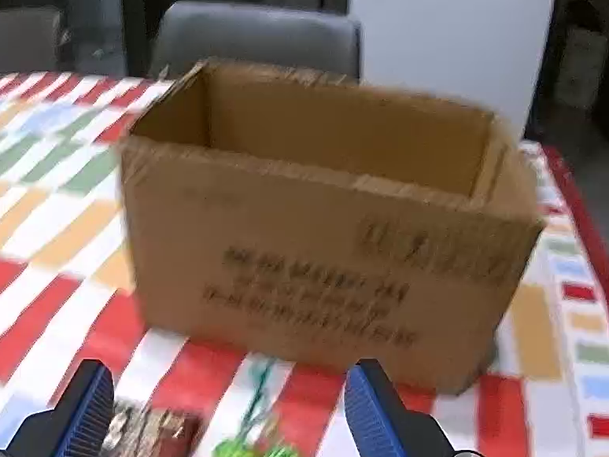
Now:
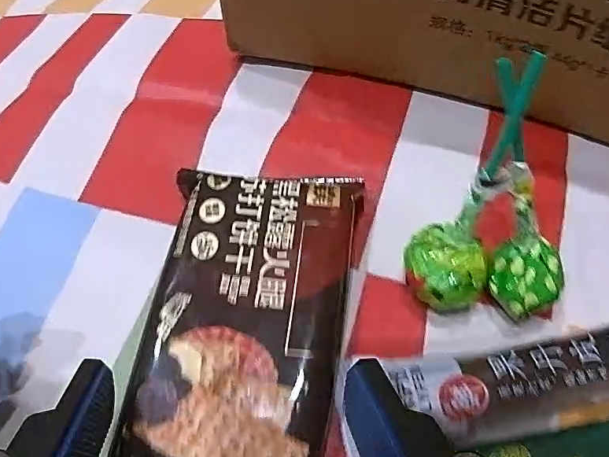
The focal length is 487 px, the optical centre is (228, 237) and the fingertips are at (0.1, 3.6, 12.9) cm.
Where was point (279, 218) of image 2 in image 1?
[148, 433]
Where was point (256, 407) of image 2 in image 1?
out of view
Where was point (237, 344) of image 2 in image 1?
out of view
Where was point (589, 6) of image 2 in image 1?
[339, 313]
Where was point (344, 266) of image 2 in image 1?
[184, 455]
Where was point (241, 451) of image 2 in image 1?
out of view
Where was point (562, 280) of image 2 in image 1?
out of view
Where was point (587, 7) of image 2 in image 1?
[337, 314]
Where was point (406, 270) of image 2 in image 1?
out of view
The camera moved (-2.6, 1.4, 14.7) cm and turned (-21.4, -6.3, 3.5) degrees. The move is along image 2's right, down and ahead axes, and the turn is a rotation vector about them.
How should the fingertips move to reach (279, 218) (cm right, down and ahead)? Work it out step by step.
Same point in image 1: (148, 433)
Lens distortion: too large to triangulate
Depth by eye ≈ 14.2 cm
Right of the camera = (x - centre x) * depth / focal length = (279 - 228) * 14.2 / 487 = 1.5 cm
Down from the camera = (y - centre y) * depth / focal length = (218 - 237) * 14.2 / 487 = -0.6 cm
Offset = (right, down, depth) - fingertips = (1.5, -0.6, 14.2) - (0.1, 3.6, 12.9) = (1.4, -4.2, 1.3) cm
Between the fingers? no
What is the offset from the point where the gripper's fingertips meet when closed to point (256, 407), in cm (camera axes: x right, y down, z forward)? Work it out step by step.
Same point in image 1: out of view, so can't triangulate
Depth by eye ≈ 11.6 cm
Right of the camera ≈ 0.7 cm
Down from the camera ≈ 4.2 cm
Offset = (right, down, depth) - fingertips = (0.7, 4.2, 11.6) - (0.1, 3.6, 12.9) = (0.6, 0.6, -1.3) cm
Between the fingers? yes
